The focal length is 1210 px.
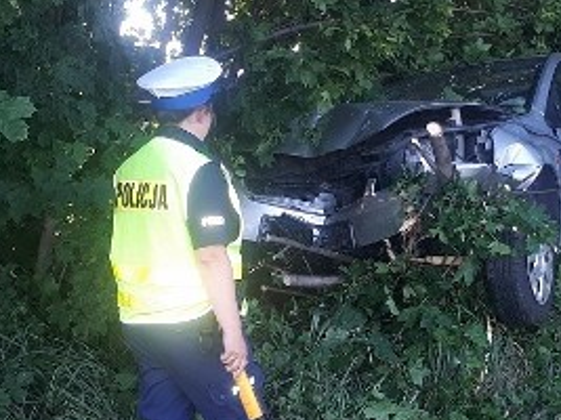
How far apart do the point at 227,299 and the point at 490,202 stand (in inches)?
77.9

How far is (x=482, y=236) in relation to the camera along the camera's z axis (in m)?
5.73

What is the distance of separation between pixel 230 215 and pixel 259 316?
5.90 ft

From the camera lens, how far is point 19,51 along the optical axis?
5.38 m

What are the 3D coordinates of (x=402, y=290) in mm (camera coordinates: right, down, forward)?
(609, 405, 6014)

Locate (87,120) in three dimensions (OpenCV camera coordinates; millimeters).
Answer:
(-835, -388, 5406)

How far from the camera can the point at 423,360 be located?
5.79 meters

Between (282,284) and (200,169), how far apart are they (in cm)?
182

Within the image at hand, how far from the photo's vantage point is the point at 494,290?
5.94m

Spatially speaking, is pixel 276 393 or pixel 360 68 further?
pixel 360 68

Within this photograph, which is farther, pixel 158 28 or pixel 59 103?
pixel 158 28

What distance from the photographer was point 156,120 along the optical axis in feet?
18.8

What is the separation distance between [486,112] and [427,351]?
1497mm

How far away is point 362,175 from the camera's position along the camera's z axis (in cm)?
634

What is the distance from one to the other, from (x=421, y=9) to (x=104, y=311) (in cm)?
280

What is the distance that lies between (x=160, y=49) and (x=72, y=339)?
1505 mm

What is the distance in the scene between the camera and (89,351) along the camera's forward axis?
5798mm

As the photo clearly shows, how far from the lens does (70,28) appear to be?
562cm

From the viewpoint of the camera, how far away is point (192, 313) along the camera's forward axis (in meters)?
4.40

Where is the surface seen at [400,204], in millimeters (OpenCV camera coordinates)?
(581, -26, 5841)

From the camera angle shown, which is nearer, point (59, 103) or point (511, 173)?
point (59, 103)
